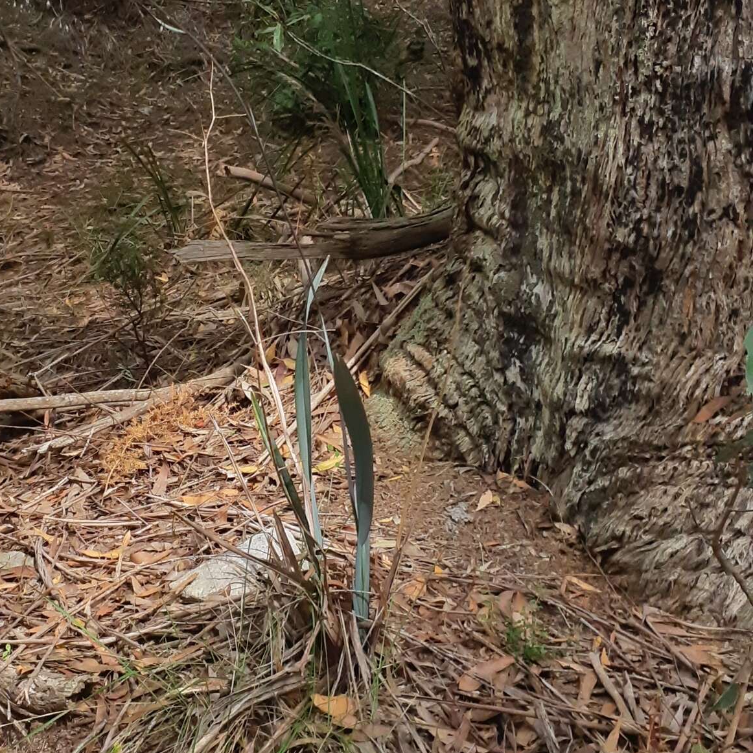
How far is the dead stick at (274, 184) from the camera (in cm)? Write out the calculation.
Edge pixels: (221, 166), (317, 201)
Real size ≈ 34.2 cm
Apparent size = √((317 − 221)² + (201 − 166)²) = 102 px
Focal length ≈ 1050 px
Depth = focal length × real size ÷ apparent size = 1050 × 34.2 ÷ 102 = 352.1 cm
